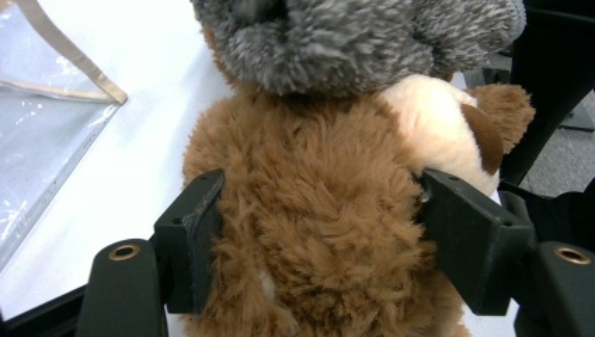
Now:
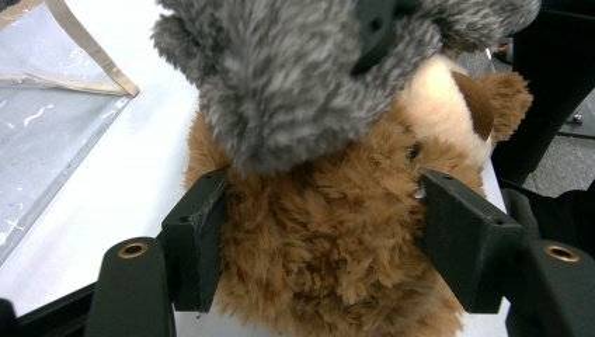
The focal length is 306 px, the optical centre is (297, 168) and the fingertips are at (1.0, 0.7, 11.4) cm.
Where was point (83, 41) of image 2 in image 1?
[65, 50]
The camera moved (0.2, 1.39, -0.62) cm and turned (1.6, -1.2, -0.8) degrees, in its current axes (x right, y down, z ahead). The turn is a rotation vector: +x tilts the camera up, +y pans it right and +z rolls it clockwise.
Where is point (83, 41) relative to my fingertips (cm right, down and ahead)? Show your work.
Same point in image 1: (65, 50)
Lens distortion: small
With the camera's turn undone = (65, 50) rotated by (-1.6, 1.2, 0.8) degrees = (79, 58)
Shift in y = 58 - 41 = 17 px
Pixels from centre = 58 - 168 = -110 px
Depth = (focal length × move down - pixels from centre × move ahead) / shift = (306 × 1.39 - (-110) × (-0.62)) / 17 = (425.34 - 68.2) / 17 = 357.14 / 17 = 21.0 cm
Right of the camera ≈ -14.9 cm
Down from the camera ≈ -8.8 cm
From the fingertips = (right, down, depth) - fingertips = (-14.9, -8.8, 21.0) - (1.0, 0.7, 11.4) = (-15.9, -9.5, 9.6) cm
If I closed now, would that point be between the fingertips? no
